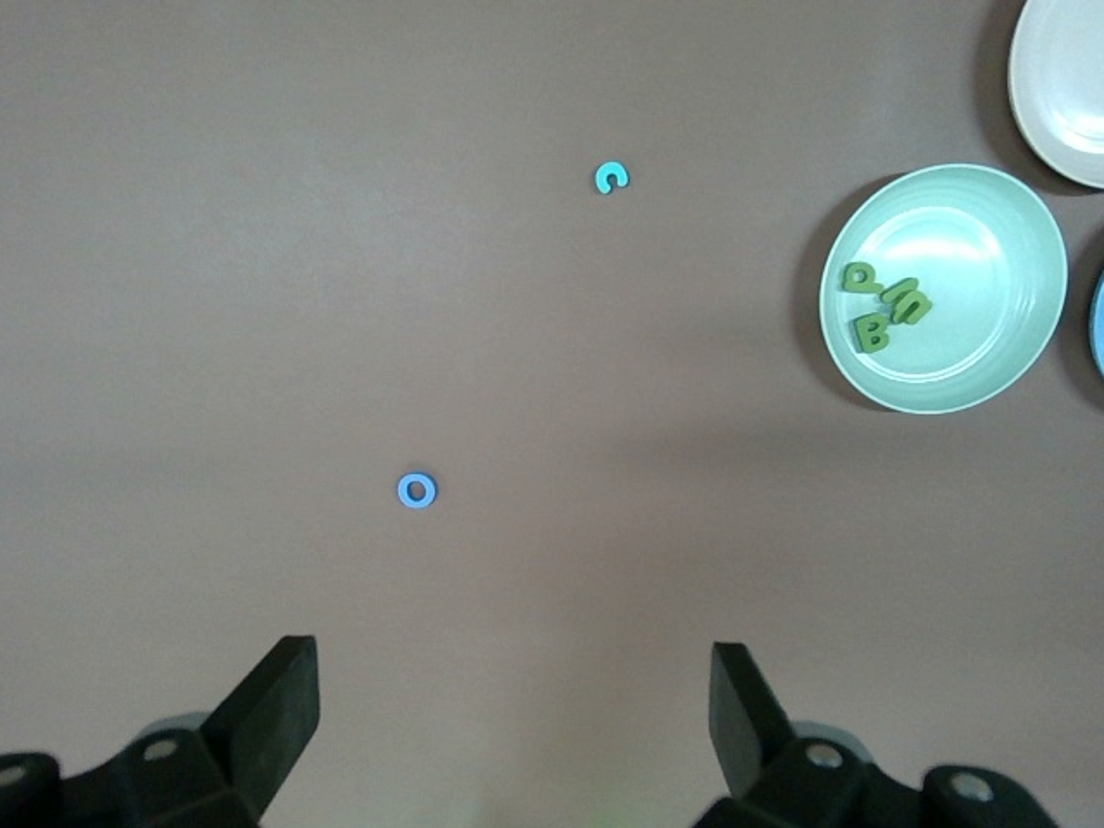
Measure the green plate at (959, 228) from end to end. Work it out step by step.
Actual span ≈ 19.7 cm
Endpoints: (850, 381), (1036, 196)
Span in pixels = √((1036 − 850)² + (381 − 196)²) = 262 px
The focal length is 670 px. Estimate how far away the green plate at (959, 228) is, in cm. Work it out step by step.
Distance = focal length × actual span ÷ span in pixels = 670 × 19.7 ÷ 262 = 50.4 cm
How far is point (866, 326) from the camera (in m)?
0.552
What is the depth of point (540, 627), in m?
0.621
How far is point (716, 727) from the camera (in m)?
0.145
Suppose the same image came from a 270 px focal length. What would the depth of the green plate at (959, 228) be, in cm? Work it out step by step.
Distance = focal length × actual span ÷ span in pixels = 270 × 19.7 ÷ 262 = 20.3 cm
